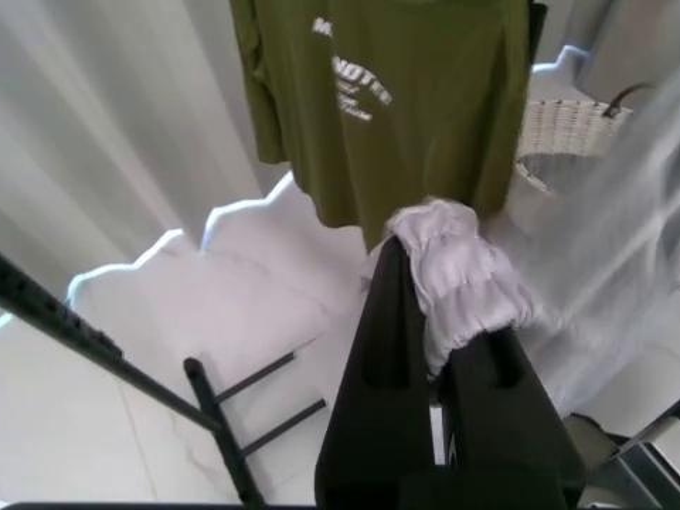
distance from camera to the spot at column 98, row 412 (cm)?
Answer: 113.2 centimetres.
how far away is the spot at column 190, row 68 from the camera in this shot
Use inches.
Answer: 41.5 inches.
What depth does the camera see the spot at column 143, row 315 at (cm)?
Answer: 127.3 centimetres.
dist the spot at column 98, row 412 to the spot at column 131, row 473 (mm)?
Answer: 175 millimetres.
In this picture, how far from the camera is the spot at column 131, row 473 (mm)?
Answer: 1049 millimetres.
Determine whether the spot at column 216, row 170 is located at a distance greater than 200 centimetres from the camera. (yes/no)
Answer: No.
